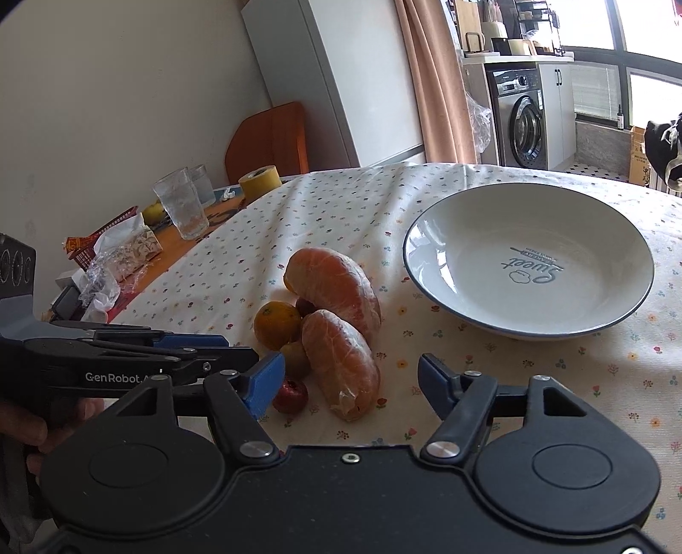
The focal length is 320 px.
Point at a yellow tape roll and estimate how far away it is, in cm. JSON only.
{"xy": [256, 183], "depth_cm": 56.6}
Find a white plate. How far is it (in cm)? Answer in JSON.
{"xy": [524, 260], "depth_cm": 24.2}
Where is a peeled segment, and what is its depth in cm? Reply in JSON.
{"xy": [339, 354], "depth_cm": 19.0}
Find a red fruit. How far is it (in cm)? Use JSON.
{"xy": [290, 401], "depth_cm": 18.6}
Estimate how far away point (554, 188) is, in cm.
25.9
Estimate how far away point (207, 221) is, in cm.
55.1
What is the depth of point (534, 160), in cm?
159.5
